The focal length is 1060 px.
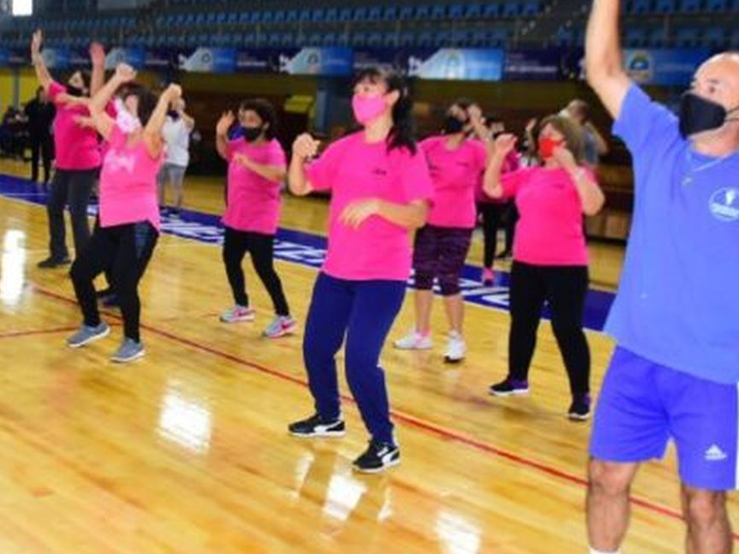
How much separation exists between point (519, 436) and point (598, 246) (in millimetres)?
10014

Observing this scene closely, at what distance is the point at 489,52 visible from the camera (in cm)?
1628

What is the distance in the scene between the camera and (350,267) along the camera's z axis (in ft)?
15.0

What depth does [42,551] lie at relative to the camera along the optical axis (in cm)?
357

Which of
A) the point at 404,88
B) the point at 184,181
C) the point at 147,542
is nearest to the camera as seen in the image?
the point at 147,542

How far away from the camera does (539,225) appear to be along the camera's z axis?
5832 mm

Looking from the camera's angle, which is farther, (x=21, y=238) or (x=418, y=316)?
(x=21, y=238)

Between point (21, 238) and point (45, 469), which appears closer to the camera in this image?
point (45, 469)

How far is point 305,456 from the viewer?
4882 mm

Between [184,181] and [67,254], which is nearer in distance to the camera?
[67,254]

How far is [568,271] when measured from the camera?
5.80 metres

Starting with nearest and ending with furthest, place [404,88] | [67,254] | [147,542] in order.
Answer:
1. [147,542]
2. [404,88]
3. [67,254]

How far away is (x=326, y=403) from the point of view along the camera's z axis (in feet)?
16.8

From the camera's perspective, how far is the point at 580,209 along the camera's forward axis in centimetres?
571

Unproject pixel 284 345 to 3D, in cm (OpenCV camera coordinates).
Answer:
(-57, 46, 716)

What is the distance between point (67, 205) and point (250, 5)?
1410 centimetres

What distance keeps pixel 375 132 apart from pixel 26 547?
2.22m

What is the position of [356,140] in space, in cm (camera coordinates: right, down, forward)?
(-6, -59, 463)

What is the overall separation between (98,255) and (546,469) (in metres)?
2.88

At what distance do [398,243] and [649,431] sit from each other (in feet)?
5.43

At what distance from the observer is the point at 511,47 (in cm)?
1624

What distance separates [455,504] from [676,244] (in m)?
1.77

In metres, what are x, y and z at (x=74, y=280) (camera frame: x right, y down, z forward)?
(-1.78, 0.02, 6.30)
